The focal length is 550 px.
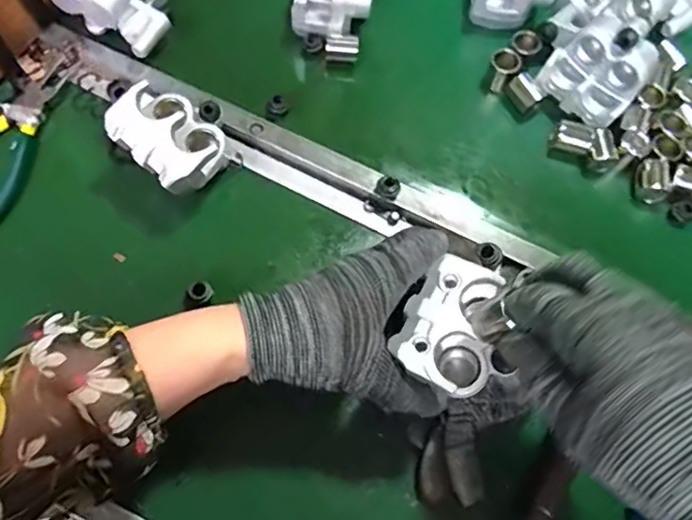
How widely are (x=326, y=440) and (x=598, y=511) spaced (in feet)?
0.590

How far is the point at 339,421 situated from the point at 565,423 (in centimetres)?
17.0

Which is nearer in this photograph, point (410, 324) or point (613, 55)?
point (410, 324)

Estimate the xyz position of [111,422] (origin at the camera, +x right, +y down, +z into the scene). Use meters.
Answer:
(-0.113, 0.078, 0.264)

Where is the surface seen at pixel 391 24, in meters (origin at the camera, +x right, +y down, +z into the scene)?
(0.052, -0.272, 0.633)

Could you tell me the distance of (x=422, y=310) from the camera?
1.019ft

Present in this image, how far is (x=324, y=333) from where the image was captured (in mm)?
293

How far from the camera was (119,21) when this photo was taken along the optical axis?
0.444 meters

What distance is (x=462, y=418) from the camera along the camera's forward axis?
35.2 cm

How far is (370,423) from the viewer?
37.3cm

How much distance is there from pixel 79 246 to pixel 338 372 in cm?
26.7

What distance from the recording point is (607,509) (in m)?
0.352

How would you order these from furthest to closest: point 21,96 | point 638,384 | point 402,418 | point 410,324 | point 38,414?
point 21,96 > point 402,418 > point 410,324 > point 38,414 > point 638,384

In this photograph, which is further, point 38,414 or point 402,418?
point 402,418

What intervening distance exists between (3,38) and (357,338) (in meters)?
0.379

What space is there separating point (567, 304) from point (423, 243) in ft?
0.313

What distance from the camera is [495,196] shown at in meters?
0.441

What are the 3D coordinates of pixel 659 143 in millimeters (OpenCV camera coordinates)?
(257, -95, 448)

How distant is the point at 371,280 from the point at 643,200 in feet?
0.918

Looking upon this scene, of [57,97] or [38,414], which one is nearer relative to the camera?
[38,414]

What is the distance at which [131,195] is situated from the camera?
439mm

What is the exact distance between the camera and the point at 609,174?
18.04 inches

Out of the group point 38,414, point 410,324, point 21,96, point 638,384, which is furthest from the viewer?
point 21,96
